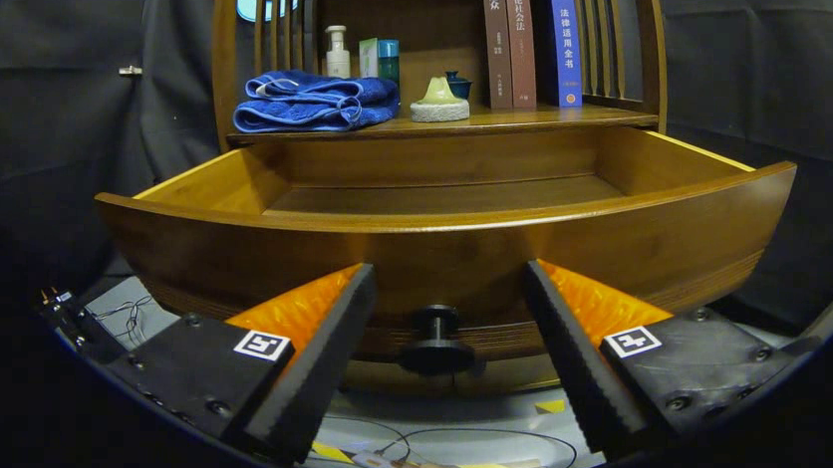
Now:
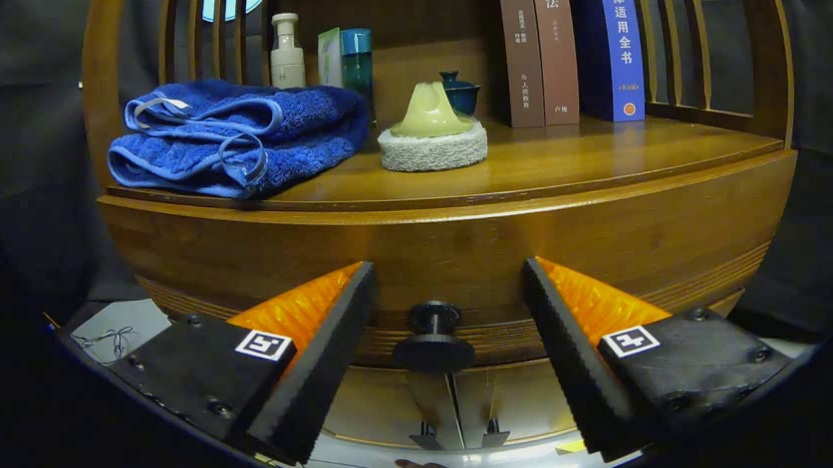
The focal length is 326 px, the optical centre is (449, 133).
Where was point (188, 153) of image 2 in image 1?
[308, 109]
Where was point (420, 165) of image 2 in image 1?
[433, 118]
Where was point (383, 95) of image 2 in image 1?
[406, 83]
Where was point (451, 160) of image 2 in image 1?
[449, 116]
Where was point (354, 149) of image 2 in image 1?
[392, 115]
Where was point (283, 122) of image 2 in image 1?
[363, 94]
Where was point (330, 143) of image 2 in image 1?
[382, 109]
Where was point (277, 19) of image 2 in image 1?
[332, 29]
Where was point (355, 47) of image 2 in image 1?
[387, 52]
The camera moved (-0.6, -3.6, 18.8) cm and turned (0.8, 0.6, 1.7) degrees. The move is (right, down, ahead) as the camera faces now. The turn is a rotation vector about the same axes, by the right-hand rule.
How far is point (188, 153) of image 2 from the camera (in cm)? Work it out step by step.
Same point in image 1: (308, 109)
Lens distortion: too large to triangulate
Depth by eye ~ 14.6 cm
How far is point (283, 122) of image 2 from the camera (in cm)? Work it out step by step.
Same point in image 1: (363, 94)
Lens distortion: too large to triangulate
Depth by eye ~ 17.2 cm
